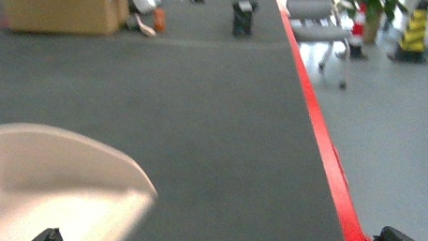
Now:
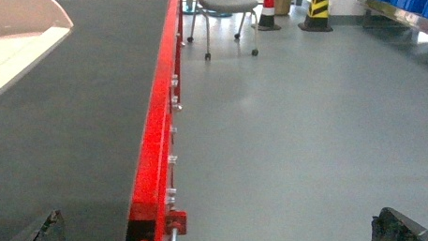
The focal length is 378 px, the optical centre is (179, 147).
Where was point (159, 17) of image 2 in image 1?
[292, 75]
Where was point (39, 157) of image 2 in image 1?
out of view
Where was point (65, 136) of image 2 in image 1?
out of view
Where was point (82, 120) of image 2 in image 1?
[271, 235]
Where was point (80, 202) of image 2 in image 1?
out of view
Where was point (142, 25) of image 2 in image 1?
[279, 87]
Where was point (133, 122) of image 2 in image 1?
out of view
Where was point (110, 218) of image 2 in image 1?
out of view
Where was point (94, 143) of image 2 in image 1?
out of view
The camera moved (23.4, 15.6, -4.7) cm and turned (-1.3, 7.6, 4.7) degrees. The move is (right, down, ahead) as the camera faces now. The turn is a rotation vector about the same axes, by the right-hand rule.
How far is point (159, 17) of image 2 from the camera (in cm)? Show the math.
In image 1: (292, 75)
Lens distortion: small
With the camera's turn undone = (292, 75) rotated by (1.3, -7.6, -4.7) degrees = (233, 61)
Disparity in x = 233 - 159 = 74 px
Pixels from centre = 233 - 179 = 54 px
Depth = (focal length * move right - pixels from centre * move ahead) / disparity = (378 * 23.4 - 54 * (-4.7)) / 74 = (8845.2 - (-253.8)) / 74 = 9099 / 74 = 123.0 cm
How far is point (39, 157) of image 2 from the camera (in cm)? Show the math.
In image 1: out of view, so can't triangulate
Depth: about 53.3 cm
